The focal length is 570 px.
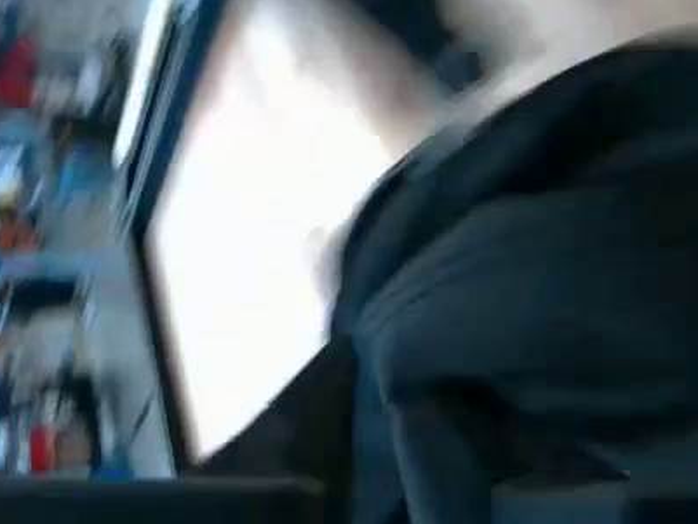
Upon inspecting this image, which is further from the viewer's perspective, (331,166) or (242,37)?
(242,37)

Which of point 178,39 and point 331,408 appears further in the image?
point 178,39

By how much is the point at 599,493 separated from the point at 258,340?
1.240 feet

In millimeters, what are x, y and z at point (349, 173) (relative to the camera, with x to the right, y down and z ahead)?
(0, -48, 307)

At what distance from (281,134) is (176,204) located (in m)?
0.228

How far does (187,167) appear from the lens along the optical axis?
532 mm

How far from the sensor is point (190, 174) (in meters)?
0.523

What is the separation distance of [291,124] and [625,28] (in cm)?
21.9

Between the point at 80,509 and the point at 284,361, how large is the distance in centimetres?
34.5

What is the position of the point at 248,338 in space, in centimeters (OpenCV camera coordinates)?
(-7.6, 5.8, 42.2)

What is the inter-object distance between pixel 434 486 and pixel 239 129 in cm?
38.8

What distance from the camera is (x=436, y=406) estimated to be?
0.076 m

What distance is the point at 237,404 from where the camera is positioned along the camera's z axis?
0.440 metres

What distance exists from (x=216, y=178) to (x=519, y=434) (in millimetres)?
430

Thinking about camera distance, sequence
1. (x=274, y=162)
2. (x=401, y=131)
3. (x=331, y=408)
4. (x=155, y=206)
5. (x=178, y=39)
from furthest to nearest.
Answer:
(x=155, y=206), (x=178, y=39), (x=274, y=162), (x=401, y=131), (x=331, y=408)

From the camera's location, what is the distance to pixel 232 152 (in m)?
0.442

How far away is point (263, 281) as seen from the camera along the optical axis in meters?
0.397

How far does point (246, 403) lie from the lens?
42.7 centimetres

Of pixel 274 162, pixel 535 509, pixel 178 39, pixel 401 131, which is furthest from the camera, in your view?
pixel 178 39

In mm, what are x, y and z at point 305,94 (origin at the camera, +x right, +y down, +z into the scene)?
(-27, -103, 346)

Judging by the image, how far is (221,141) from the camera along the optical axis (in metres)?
0.459

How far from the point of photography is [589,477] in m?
0.057
